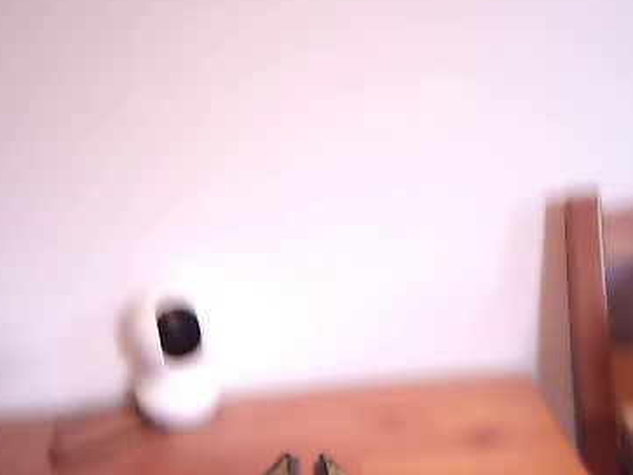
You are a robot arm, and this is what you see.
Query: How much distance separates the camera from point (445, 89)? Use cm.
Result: Roughly 74.0 centimeters.
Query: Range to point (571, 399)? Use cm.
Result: 79.3 centimeters from the camera.
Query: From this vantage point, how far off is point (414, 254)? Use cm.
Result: Estimated at 77.6 centimeters.
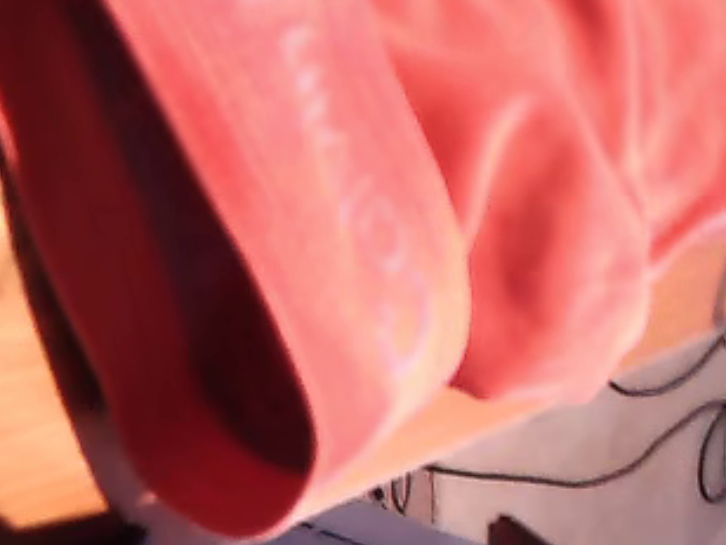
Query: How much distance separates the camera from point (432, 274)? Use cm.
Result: Roughly 11.8 centimeters.
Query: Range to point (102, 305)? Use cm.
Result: 10.9 centimeters from the camera.
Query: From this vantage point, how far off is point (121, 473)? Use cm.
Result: Estimated at 12.0 centimeters.
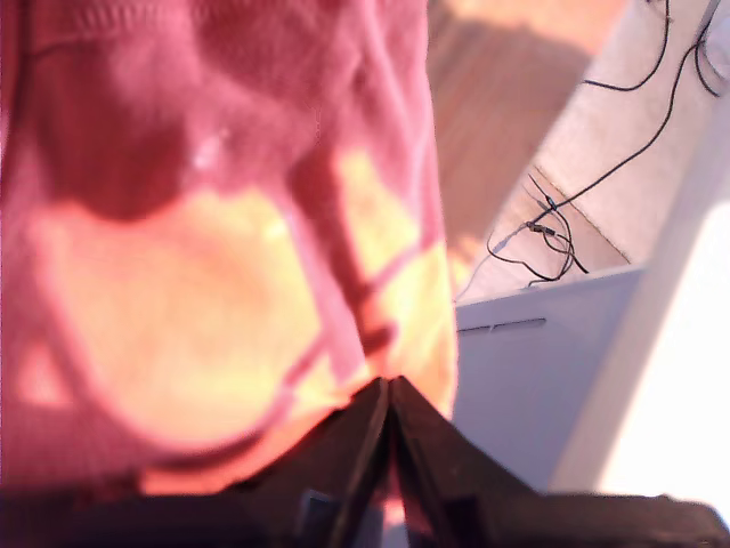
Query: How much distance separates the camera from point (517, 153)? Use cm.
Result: Roughly 17.5 centimeters.
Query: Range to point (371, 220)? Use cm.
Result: 11.7 centimeters from the camera.
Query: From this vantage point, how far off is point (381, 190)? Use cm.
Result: Estimated at 11.8 centimeters.
